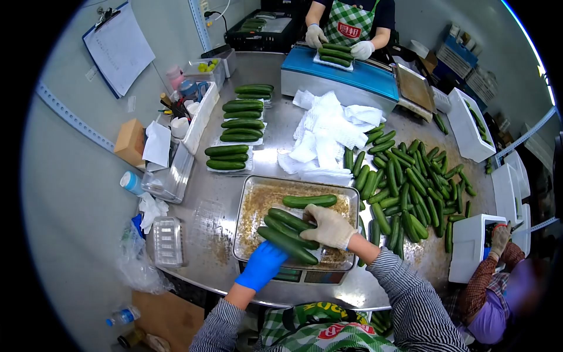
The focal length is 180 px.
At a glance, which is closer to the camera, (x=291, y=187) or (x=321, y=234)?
(x=321, y=234)

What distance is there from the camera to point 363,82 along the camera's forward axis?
0.610 meters

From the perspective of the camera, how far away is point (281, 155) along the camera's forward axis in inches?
25.24

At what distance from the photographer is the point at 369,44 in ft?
1.873

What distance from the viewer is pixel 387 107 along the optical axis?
0.645 meters

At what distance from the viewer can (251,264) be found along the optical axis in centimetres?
37.0

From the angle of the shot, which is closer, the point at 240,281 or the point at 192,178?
the point at 240,281

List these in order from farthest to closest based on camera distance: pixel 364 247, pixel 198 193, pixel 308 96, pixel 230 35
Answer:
pixel 230 35 → pixel 308 96 → pixel 198 193 → pixel 364 247

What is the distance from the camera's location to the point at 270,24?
1077 mm

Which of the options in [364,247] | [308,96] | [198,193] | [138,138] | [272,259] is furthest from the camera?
[308,96]

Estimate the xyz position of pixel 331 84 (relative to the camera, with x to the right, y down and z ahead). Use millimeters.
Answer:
(155, -387, 659)

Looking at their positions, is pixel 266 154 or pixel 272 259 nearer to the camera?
pixel 272 259

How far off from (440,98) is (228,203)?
137.5 cm

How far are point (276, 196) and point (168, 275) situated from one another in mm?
577

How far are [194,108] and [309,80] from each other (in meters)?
0.493

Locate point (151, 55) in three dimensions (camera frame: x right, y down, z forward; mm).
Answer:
(-544, -469, 397)

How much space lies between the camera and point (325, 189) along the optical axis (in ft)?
1.665

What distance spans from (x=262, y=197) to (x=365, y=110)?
1.716 ft

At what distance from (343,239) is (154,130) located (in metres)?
0.607

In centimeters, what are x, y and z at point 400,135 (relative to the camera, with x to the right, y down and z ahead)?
(51.8, -20.7, 74.3)

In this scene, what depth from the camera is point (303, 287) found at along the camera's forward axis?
51.1 centimetres

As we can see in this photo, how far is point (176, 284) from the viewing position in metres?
0.505

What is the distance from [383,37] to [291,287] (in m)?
1.168
